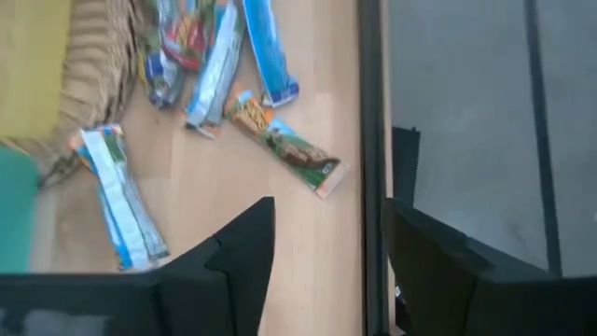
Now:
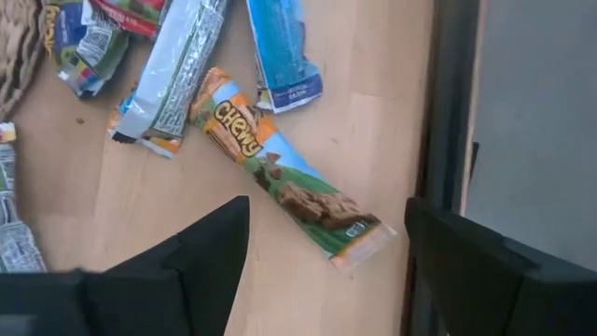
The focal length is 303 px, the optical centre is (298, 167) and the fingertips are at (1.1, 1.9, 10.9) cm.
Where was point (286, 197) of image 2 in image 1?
[285, 152]
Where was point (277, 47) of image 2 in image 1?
[271, 68]
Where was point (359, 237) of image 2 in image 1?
[329, 173]
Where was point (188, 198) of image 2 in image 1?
[226, 162]
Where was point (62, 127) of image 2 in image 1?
[147, 126]
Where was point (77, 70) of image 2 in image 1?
[164, 90]
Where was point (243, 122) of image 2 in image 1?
[257, 111]
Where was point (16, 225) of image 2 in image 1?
[129, 182]
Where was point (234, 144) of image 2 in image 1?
[253, 124]
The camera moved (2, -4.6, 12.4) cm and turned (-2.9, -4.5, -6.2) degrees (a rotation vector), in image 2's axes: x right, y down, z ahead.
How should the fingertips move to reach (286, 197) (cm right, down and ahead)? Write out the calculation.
In image 1: (285, 152)
Lens distortion: small
Corrected for the turn = (285, 152) rotated by (2.9, 4.5, 6.2) degrees = (311, 137)
Parallax in y = 137 - 197 = -60 px
Pixels from centre = 137 - 167 = -30 px
Depth = (focal length * move down - pixels from centre * move ahead) / parallax = (303 * (-4.6) - (-30) * 12.4) / (-60) = (-1393.8 - (-372)) / (-60) = -1021.8 / (-60) = 17.0 cm
Right of the camera = (x - centre x) * depth / focal length = (286 - 298) * 17.0 / 303 = -0.7 cm
Down from the camera = (y - centre y) * depth / focal length = (197 - 167) * 17.0 / 303 = 1.7 cm
Offset = (right, down, depth) - fingertips = (-0.7, 1.7, 17.0) - (1.1, 1.9, 10.9) = (-1.8, -0.2, 6.1) cm
Is that point where the fingertips would close? no
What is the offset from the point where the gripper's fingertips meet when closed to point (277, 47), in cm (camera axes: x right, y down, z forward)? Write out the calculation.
In image 1: (271, 68)
Lens distortion: small
Corrected for the turn = (271, 68) rotated by (2.9, 4.5, 6.2) degrees = (306, 50)
Parallax in x = 306 - 277 = 29 px
Pixels from centre = 306 - 298 = 8 px
Depth = (focal length * move right - pixels from centre * move ahead) / parallax = (303 * 2 - 8 * 12.4) / 29 = (606 - 99.2) / 29 = 506.8 / 29 = 17.5 cm
Right of the camera = (x - centre x) * depth / focal length = (277 - 298) * 17.5 / 303 = -1.2 cm
Down from the camera = (y - centre y) * depth / focal length = (47 - 167) * 17.5 / 303 = -6.9 cm
Offset = (right, down, depth) - fingertips = (-1.2, -6.9, 17.5) - (1.1, 1.9, 10.9) = (-2.3, -8.8, 6.6) cm
Is that point where the fingertips would close? no
